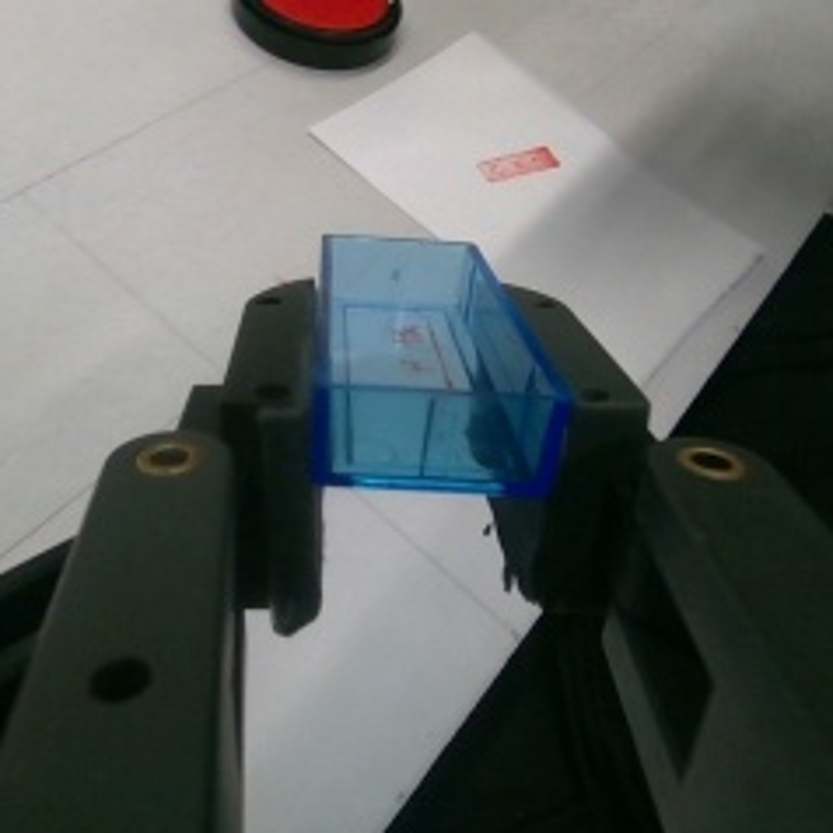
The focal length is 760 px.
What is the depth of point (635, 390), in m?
0.092
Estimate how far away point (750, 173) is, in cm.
32.4
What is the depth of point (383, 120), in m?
0.290
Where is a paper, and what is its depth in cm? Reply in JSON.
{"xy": [474, 148], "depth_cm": 29.4}
